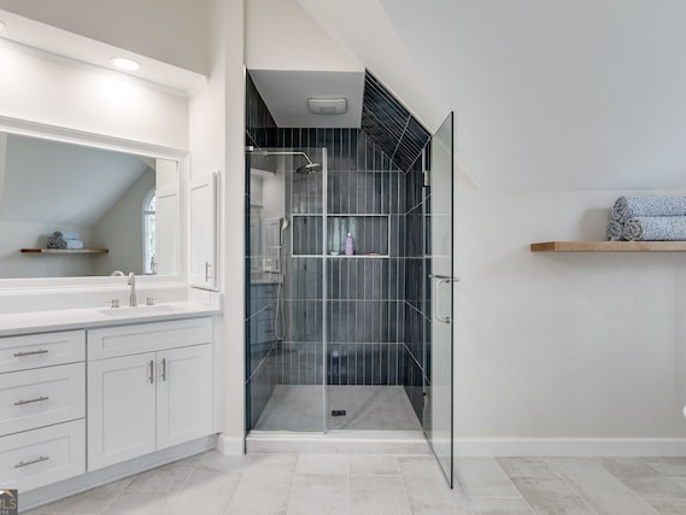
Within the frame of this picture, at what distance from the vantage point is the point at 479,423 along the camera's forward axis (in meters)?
2.41

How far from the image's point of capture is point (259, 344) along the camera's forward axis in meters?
2.61

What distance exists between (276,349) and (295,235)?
87 cm

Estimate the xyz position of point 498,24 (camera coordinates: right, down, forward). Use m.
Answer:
(0.62, -0.93, 1.49)

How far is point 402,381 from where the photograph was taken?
3.58 metres

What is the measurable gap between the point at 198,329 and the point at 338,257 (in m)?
1.58

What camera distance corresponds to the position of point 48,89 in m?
2.14

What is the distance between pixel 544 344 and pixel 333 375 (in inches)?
75.7

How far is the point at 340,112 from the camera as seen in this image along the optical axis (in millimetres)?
3055

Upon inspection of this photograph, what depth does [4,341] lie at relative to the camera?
5.33ft

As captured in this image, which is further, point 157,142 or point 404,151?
point 404,151

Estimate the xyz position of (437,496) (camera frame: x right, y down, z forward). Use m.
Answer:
(0.49, 1.26, 1.95)

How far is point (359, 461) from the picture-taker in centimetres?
228

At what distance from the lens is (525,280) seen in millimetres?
2406

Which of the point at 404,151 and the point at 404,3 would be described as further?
the point at 404,151

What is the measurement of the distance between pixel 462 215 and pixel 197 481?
87.8 inches

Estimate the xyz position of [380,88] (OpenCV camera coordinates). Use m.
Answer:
(0.25, -1.14, 2.48)

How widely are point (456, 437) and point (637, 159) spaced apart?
1977 mm

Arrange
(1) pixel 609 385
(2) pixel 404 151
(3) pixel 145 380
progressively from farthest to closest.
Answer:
1. (2) pixel 404 151
2. (1) pixel 609 385
3. (3) pixel 145 380

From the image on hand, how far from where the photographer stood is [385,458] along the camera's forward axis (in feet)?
7.58

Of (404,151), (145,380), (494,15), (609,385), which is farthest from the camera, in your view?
(404,151)

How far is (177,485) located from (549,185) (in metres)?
2.79

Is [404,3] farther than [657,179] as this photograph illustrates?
No
